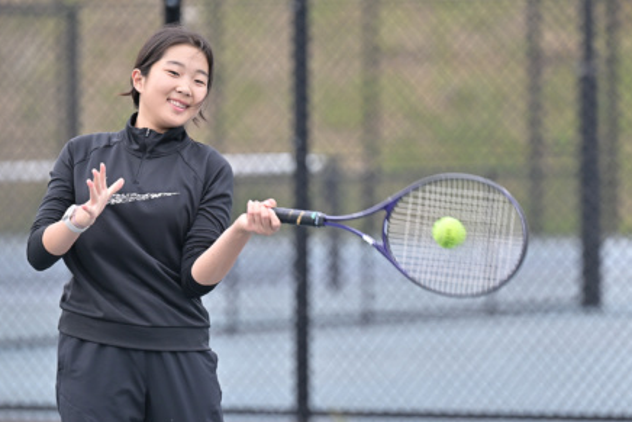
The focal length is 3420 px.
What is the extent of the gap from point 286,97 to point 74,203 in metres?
42.4

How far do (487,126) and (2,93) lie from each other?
750cm

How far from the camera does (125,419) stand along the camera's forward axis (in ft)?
25.5

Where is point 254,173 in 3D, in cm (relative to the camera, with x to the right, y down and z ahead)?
(-47, -29, 2620)

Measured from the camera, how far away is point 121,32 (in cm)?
4998

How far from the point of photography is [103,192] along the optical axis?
7.53 meters

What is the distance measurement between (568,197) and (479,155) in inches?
200

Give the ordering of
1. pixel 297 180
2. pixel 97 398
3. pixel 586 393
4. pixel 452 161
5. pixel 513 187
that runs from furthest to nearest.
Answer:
pixel 452 161 → pixel 513 187 → pixel 586 393 → pixel 297 180 → pixel 97 398

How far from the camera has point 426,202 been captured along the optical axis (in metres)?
9.15

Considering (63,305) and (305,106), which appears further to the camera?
(305,106)

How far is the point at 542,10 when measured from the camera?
1965 inches

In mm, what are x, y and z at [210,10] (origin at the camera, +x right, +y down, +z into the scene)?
(-1240, -2361, 40389)

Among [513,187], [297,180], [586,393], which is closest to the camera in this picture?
[297,180]

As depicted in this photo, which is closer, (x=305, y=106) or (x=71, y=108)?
(x=305, y=106)

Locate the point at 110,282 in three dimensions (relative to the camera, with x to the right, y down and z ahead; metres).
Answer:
(-0.47, 0.16, 7.81)

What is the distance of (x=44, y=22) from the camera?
5087 cm

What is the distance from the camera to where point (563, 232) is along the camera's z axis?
39.4 m

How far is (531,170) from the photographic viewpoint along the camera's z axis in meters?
28.3

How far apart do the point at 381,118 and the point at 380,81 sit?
59cm

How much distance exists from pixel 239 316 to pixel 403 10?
23744mm

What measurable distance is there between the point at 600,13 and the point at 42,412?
84.0ft

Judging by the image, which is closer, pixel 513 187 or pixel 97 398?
pixel 97 398

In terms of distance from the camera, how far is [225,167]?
809 centimetres
